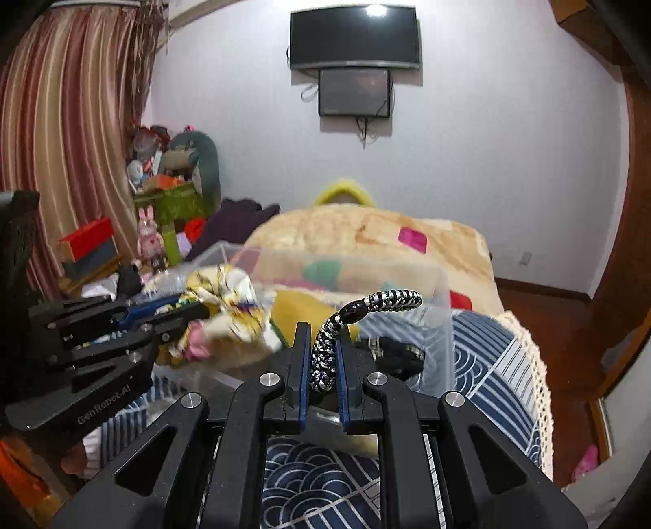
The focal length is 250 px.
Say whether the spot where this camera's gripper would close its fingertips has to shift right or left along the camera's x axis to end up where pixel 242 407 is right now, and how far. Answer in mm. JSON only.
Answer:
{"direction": "left", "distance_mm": 24}

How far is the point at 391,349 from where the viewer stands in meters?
0.155

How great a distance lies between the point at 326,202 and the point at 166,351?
4.754ft

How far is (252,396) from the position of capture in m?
0.070

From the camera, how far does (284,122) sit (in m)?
1.325

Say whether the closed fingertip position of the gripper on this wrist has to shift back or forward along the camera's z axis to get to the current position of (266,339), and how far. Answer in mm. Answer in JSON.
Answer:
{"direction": "forward", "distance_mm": 40}

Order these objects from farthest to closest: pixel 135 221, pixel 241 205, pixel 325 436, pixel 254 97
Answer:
pixel 135 221 → pixel 254 97 → pixel 241 205 → pixel 325 436

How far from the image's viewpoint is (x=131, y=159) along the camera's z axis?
140.7 cm

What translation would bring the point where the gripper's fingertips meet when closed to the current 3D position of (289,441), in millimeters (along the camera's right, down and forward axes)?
(-23, 90, 26)

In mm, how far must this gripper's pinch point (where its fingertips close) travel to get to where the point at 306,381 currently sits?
49

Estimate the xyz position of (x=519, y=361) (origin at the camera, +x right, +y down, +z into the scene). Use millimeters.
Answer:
(192, 87, 172)

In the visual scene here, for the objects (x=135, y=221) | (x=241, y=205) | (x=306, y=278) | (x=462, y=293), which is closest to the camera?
(x=306, y=278)

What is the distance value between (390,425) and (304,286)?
0.220 metres

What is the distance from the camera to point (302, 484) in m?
0.125

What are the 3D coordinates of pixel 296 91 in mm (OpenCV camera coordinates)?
(-132, -1045, 1202)

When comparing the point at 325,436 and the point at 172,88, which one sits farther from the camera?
the point at 172,88

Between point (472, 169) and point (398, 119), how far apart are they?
0.498 meters

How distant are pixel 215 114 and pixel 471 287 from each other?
176.3 cm

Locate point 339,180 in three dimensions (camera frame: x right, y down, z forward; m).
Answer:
(0.125, -0.533, 1.427)

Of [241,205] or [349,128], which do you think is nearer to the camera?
[241,205]

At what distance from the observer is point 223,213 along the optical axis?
0.802m

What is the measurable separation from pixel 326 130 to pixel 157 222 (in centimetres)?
117.8

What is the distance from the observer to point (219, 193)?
1.689 meters

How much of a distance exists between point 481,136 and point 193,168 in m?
1.783

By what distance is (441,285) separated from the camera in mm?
199

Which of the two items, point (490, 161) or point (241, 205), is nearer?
point (241, 205)

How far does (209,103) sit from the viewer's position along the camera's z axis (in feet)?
4.411
